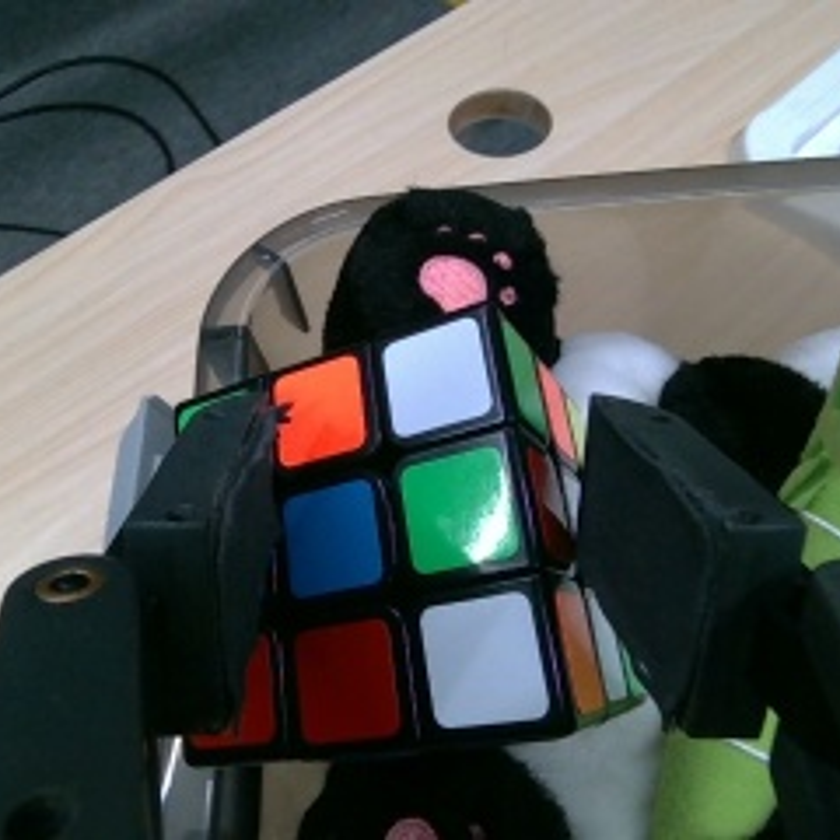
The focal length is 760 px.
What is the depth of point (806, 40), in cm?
37.9
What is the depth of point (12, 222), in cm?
126.4
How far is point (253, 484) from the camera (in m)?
0.09
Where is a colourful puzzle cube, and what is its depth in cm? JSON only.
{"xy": [425, 649], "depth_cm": 10.0}
